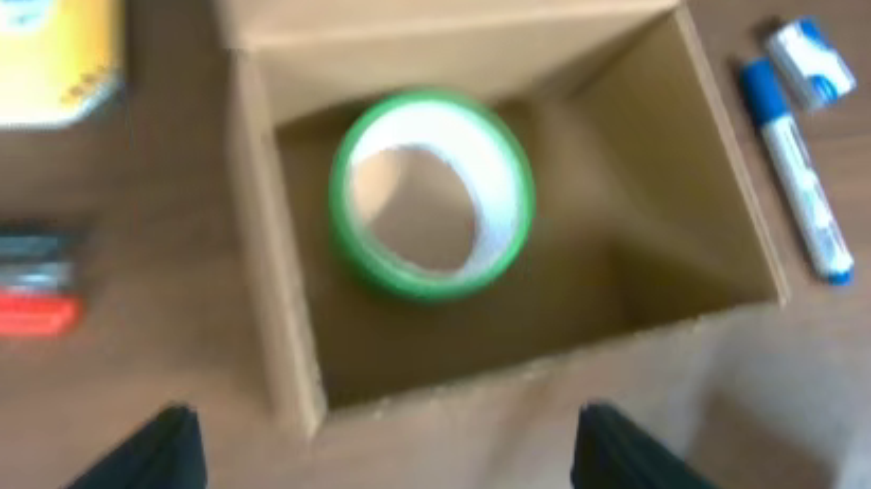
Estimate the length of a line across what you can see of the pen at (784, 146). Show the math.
Actual size ≈ 13.9 cm
Opposite edges: (750, 64), (842, 284)
Size in the image = sqrt((842 - 750)^2 + (284 - 64)^2) = 238 px
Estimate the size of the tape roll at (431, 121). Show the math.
Actual size ≈ 9.2 cm
Opposite edges: (431, 92), (431, 299)
Size in the image = 299 - 92 = 207 px
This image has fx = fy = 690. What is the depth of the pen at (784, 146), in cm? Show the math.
Distance from the camera = focal length * actual size / size in the image = 690 * 13.9 / 238 = 40.3 cm
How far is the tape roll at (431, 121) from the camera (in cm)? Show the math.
Distance from the camera = focal length * actual size / size in the image = 690 * 9.2 / 207 = 30.7 cm
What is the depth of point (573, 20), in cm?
28.7
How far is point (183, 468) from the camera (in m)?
0.086
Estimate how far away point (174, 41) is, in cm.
34.0
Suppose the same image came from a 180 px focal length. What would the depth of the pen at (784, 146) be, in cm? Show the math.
Distance from the camera = focal length * actual size / size in the image = 180 * 13.9 / 238 = 10.5 cm
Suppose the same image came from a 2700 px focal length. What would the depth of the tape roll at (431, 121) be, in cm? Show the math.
Distance from the camera = focal length * actual size / size in the image = 2700 * 9.2 / 207 = 120.0 cm
